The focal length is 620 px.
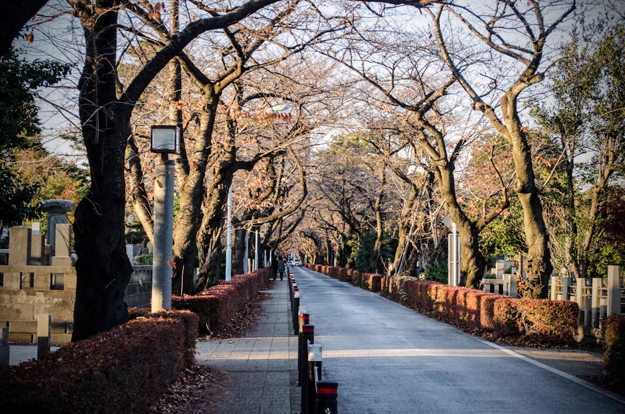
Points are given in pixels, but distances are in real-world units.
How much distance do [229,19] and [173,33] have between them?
398 centimetres

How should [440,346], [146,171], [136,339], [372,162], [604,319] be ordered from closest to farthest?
[136,339], [604,319], [440,346], [146,171], [372,162]

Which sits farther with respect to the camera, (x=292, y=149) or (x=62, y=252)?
(x=292, y=149)

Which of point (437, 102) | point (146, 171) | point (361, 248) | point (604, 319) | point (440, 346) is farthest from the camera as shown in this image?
point (361, 248)

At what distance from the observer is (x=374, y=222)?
166 ft

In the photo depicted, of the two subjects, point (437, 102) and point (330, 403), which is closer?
point (330, 403)

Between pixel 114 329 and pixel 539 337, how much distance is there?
33.4ft

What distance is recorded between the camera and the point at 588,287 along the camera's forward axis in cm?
1481

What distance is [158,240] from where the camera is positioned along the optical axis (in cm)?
1027

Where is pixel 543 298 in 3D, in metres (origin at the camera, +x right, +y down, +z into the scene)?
(5.62, 2.23, 15.18)

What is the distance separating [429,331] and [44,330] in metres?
10.9

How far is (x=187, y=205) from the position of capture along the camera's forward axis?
1306 centimetres

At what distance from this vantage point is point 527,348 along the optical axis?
44.8 feet

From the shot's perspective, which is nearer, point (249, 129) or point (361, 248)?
point (249, 129)

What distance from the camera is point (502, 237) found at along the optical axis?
31828 millimetres

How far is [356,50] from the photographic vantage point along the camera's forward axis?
1184 centimetres

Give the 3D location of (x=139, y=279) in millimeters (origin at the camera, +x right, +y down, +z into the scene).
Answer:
(-5030, 2106, 18141)

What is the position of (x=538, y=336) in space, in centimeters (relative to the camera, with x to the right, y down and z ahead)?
(504, 288, 1391)

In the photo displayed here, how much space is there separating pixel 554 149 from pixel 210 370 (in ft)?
64.5

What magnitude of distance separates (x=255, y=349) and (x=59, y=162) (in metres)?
5.64

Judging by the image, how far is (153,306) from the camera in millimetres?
10203

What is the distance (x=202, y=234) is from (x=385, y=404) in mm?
9314

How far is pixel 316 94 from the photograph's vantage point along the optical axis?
16875 mm
